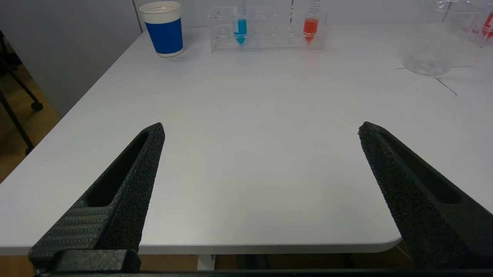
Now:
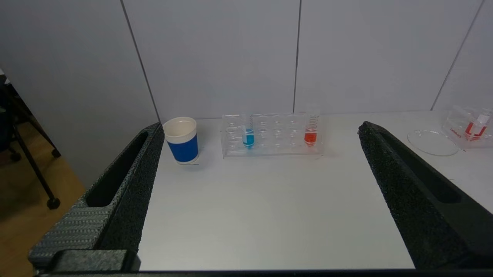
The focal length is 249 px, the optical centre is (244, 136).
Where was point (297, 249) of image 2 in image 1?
[295, 114]
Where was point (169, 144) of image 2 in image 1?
[149, 26]
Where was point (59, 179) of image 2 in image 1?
[40, 131]
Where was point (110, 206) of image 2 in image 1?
on the gripper
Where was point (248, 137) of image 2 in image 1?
[240, 23]
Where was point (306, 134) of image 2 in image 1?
[306, 22]
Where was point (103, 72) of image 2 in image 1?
out of view
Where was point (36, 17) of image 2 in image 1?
out of view
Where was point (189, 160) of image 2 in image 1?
[173, 52]
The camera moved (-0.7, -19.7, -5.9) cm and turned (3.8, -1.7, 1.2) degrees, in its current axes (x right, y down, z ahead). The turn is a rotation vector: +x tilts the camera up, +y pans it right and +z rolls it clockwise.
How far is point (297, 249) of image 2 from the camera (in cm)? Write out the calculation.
In image 1: (295, 114)
Lens distortion: small
Without the rotation = (295, 114) rotated by (-3.8, 1.7, -1.2) degrees = (302, 129)
Parallax in y = 129 - 249 = -120 px
Pixels from centre = 129 - 136 = -7 px
Depth = (focal length * move down - pixels from centre * move ahead) / parallax = (249 * (-19.7) - (-7) * (-5.9)) / (-120) = (-4905.3 - 41.3) / (-120) = -4946.6 / (-120) = 41.2 cm
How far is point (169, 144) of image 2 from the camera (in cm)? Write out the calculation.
In image 1: (149, 26)
Lens distortion: small
Without the rotation = (149, 26) rotated by (-3.8, 1.7, -1.2) degrees = (158, 48)
Parallax in y = 48 - 144 = -96 px
Pixels from centre = 48 - 136 = -88 px
Depth = (focal length * move down - pixels from centre * move ahead) / parallax = (249 * (-19.7) - (-88) * (-5.9)) / (-96) = (-4905.3 - 519.2) / (-96) = -5424.5 / (-96) = 56.5 cm
